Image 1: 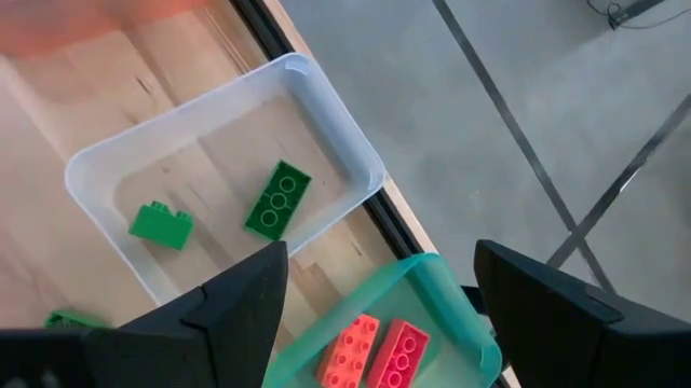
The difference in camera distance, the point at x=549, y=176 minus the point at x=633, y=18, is -59.9cm.
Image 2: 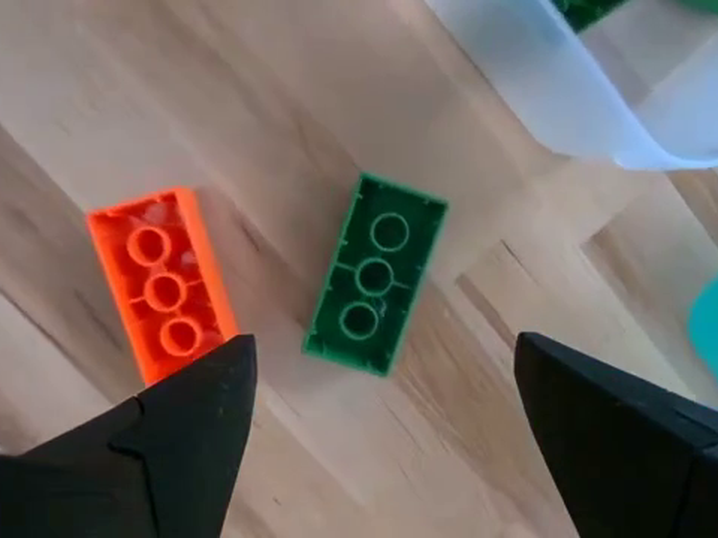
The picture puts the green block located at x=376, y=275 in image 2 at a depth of 16.7cm.
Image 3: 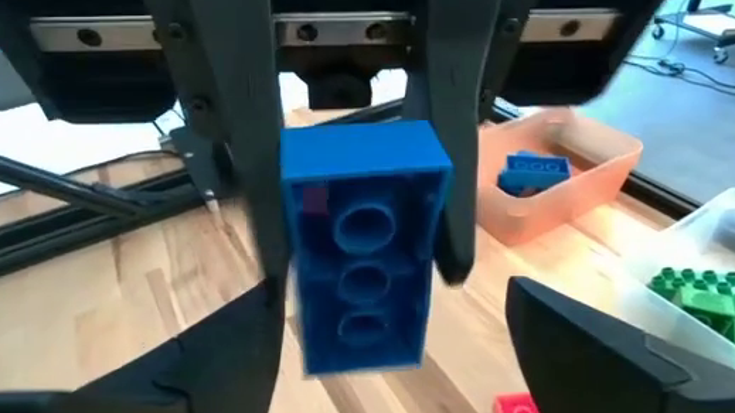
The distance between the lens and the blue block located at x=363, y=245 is 10.4cm.
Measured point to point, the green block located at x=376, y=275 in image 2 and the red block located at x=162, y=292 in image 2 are 7.3cm apart.
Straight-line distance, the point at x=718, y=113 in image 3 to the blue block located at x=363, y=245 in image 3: 311.9cm.
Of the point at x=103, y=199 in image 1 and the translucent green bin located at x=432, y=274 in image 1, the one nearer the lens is the point at x=103, y=199 in image 1.
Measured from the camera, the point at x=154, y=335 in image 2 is 16.4cm away.
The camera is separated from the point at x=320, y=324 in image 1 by 30.0cm.
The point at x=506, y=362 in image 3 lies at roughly 36.8cm from the camera.
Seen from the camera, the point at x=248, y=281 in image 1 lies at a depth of 7.8cm.
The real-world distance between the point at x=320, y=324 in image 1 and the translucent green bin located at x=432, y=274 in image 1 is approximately 10.9cm.
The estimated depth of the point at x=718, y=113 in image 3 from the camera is 252.2cm.
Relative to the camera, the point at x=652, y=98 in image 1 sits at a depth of 231.5cm.
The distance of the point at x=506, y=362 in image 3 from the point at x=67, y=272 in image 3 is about 45.7cm.
